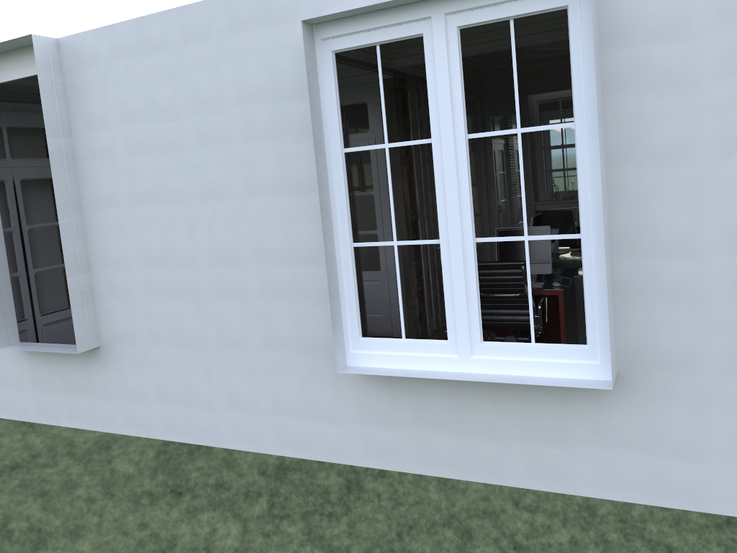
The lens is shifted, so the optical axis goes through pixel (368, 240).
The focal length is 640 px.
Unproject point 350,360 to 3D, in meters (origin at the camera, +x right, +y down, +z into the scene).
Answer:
(-0.11, 0.71, 3.79)

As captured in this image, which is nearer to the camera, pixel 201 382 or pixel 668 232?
pixel 668 232

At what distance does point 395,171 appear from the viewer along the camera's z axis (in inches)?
385

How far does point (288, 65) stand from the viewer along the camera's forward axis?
386 centimetres

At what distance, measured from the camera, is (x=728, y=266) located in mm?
2979

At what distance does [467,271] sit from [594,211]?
2.37 ft

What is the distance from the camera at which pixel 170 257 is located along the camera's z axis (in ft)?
14.7

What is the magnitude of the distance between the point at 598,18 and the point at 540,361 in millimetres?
1721

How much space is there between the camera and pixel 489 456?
11.9 feet

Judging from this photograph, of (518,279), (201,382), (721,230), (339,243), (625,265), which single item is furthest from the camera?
(518,279)

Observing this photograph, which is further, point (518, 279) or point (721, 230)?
point (518, 279)

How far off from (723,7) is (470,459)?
2.64 m

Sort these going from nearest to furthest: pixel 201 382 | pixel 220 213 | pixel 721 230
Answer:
1. pixel 721 230
2. pixel 220 213
3. pixel 201 382

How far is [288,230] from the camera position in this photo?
4.01m

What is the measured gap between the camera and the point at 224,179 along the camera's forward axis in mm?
4178

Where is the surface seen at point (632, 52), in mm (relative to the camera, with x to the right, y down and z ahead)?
(1258, -897, 3031)

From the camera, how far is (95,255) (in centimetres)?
480

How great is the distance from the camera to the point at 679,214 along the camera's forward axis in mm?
3039

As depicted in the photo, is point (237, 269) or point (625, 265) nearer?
point (625, 265)

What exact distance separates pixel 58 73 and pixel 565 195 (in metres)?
6.36

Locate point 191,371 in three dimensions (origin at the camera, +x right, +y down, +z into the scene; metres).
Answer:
(-1.26, 0.93, 4.53)

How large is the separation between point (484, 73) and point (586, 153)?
5.81 metres

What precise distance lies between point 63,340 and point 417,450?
14.2 ft
